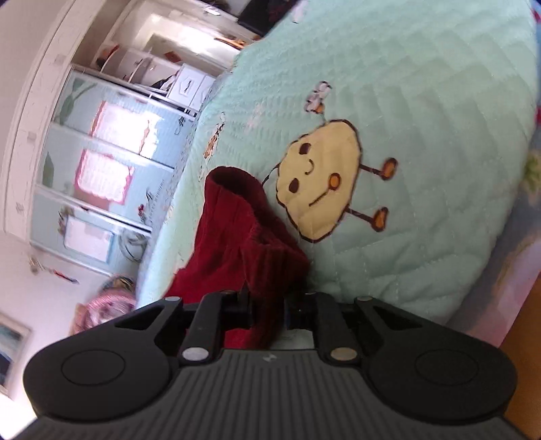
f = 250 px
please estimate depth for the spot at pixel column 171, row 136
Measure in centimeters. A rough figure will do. Approximately 218cm.
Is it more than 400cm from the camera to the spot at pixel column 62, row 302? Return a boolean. False
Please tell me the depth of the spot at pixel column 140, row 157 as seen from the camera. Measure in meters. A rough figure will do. Approximately 2.14m.
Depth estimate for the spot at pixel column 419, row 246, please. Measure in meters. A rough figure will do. Approximately 0.08m.
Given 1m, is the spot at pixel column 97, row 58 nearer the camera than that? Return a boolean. False
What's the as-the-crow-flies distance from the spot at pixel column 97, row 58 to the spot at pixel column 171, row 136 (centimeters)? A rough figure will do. Approximately 126cm.
